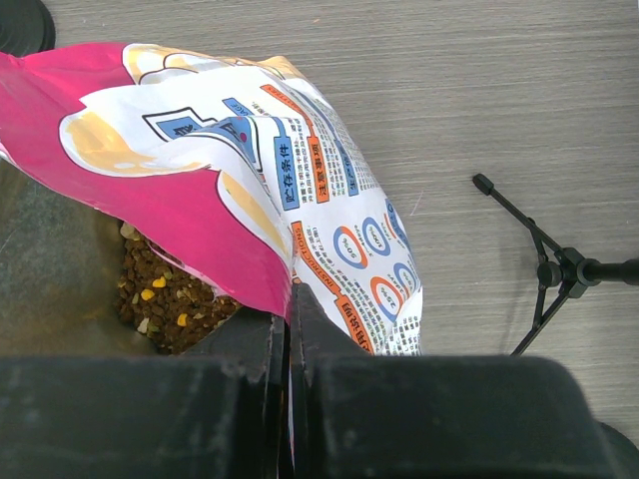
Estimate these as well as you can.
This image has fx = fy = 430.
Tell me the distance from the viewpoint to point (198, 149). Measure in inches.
4.9 in
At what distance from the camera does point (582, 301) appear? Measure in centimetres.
43.4 cm
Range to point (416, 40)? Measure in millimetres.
448 mm
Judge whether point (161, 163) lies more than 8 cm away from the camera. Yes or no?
yes
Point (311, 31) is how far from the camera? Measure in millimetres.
445 mm
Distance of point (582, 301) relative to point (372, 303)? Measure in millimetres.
355 mm
